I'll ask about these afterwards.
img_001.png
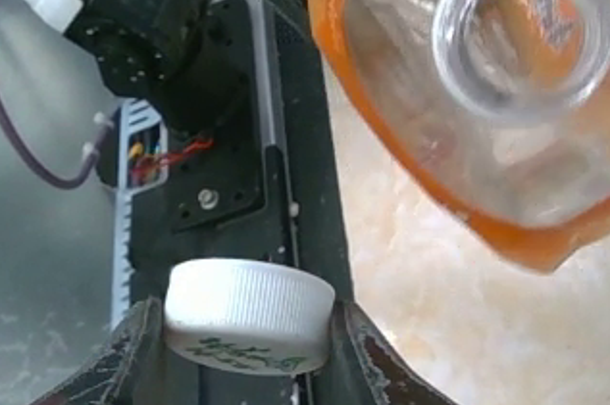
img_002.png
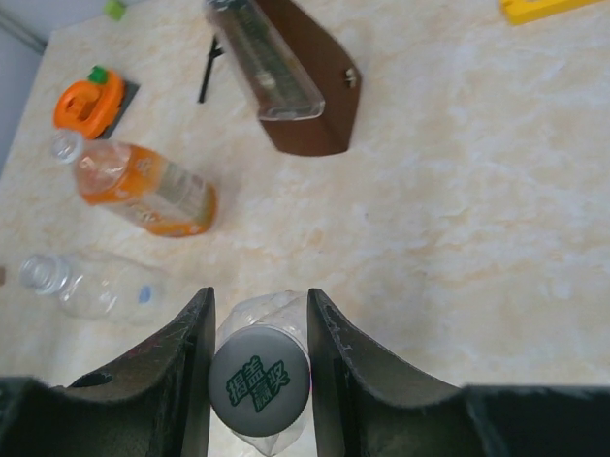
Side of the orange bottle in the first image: right.
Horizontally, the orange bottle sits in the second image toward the left.
